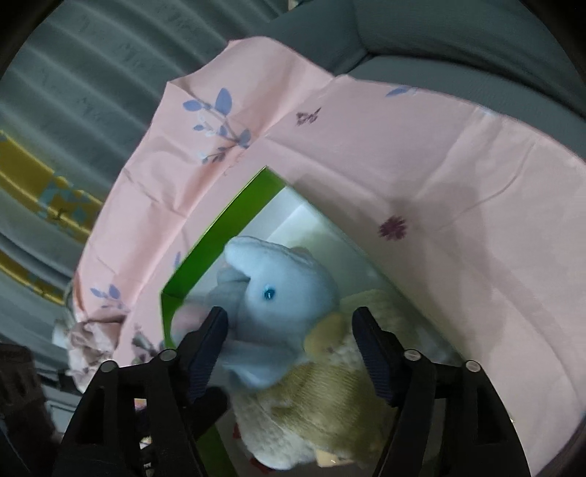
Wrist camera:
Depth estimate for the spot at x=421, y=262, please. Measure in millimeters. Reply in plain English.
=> In this image, the depth of the spot at x=421, y=262 is roughly 167 mm.
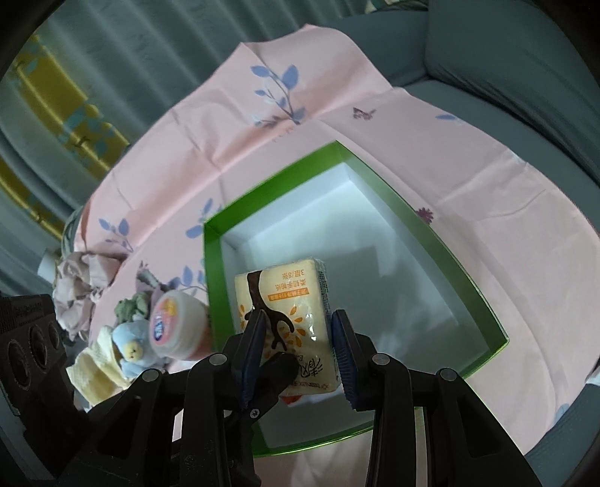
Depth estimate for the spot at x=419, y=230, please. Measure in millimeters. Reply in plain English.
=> In this image, the depth of the spot at x=419, y=230 is roughly 173 mm.
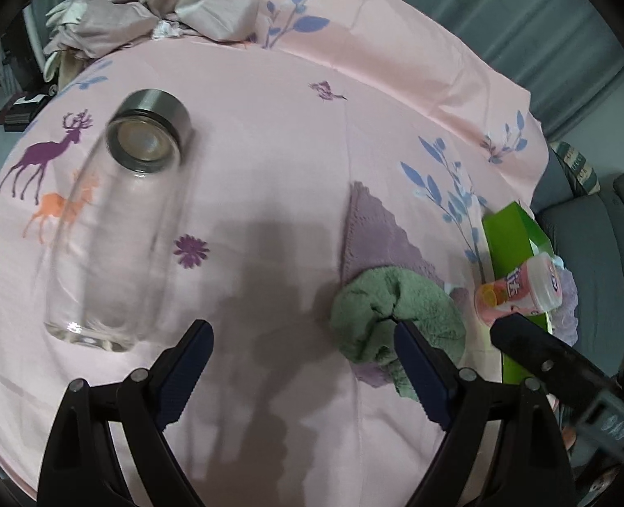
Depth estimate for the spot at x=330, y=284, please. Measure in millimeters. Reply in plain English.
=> In this image, the depth of the spot at x=330, y=284 is roughly 192 mm.
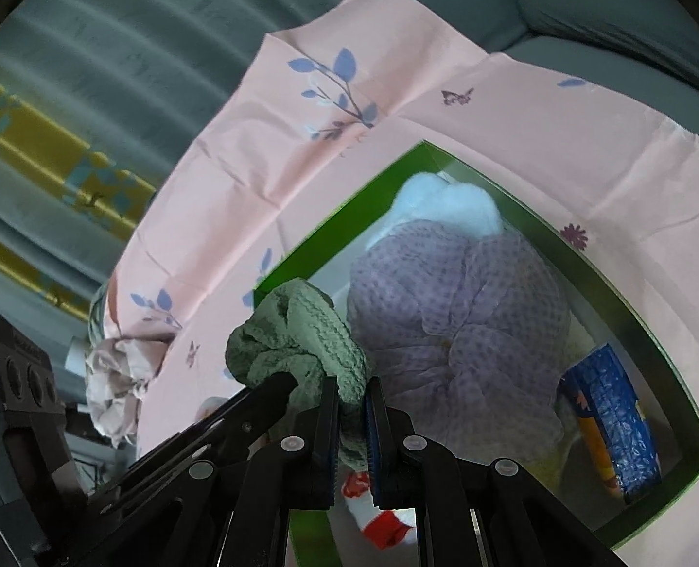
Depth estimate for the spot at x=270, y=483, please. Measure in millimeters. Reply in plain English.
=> In this image, the depth of the spot at x=270, y=483 is roughly 58 mm.
